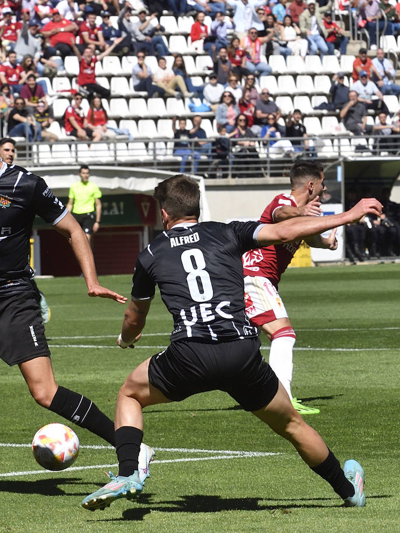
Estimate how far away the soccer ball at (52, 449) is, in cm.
1333.6
